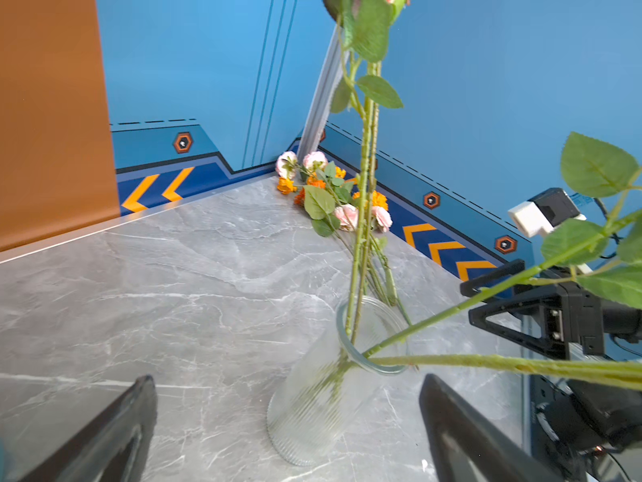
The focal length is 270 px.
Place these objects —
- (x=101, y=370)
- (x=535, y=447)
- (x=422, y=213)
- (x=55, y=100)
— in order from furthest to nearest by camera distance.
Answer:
(x=422, y=213)
(x=535, y=447)
(x=55, y=100)
(x=101, y=370)

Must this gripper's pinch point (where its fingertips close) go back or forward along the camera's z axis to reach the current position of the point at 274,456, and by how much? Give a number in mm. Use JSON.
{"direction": "forward", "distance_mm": 217}

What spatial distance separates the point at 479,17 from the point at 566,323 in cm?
62.0

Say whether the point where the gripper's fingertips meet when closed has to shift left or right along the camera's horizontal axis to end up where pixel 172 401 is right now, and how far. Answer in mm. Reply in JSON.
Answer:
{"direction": "left", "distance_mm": 165}

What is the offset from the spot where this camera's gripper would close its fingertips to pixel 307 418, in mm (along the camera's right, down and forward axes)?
(-3, 115, 176)

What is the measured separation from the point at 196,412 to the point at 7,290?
0.294 meters

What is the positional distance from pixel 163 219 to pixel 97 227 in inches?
4.23

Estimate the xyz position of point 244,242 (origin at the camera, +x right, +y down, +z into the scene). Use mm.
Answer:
(-161, 1, 544)

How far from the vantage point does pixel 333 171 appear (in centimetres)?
80.7

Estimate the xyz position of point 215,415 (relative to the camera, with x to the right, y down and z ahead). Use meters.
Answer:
(-0.127, 0.194, 0.314)

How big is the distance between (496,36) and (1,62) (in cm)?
83.5

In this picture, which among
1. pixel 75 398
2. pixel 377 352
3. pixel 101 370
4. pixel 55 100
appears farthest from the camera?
pixel 55 100

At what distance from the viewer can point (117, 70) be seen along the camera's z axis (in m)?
0.366

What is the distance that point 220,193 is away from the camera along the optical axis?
634mm

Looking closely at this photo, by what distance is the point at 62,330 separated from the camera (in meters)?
0.306

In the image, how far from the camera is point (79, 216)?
1.410 ft

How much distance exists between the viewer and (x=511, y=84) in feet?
2.042

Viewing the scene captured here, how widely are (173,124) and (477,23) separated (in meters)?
0.668

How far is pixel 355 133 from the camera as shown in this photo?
2.720ft

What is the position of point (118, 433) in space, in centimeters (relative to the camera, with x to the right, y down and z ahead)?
(-5.4, 4.8, 6.7)

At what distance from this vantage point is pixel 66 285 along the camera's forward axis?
1.128 ft

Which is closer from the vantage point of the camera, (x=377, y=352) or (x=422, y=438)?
(x=377, y=352)

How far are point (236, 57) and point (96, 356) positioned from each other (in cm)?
53.8

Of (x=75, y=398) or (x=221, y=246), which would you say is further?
(x=221, y=246)

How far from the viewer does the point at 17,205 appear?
0.347 m

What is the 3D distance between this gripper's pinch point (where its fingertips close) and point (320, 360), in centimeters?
16.0
